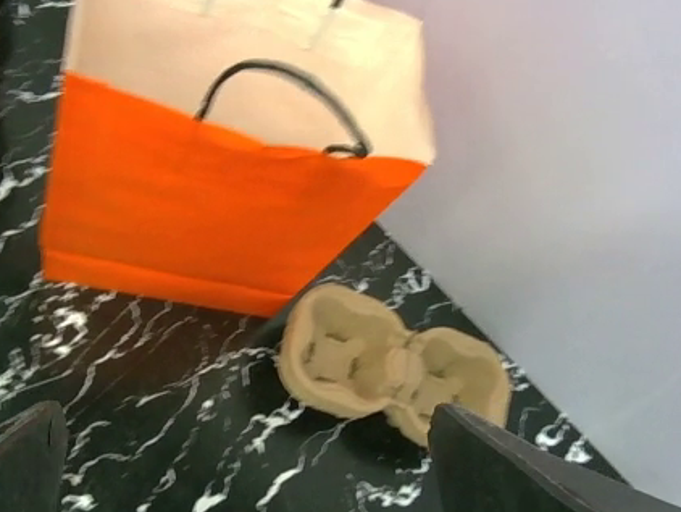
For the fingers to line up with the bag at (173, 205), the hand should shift 1.9 inches to the left.
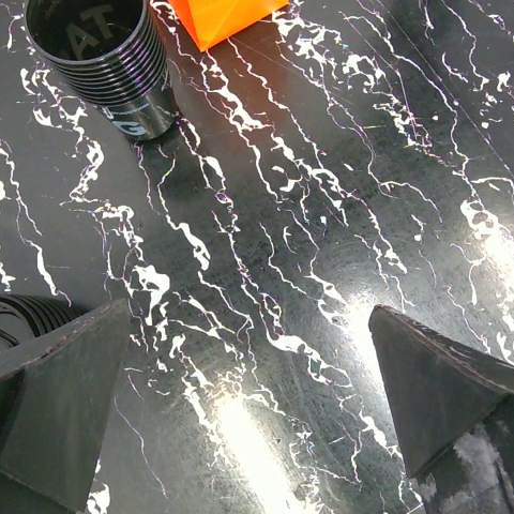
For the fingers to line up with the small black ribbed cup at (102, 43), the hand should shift 5.4 inches to the left.
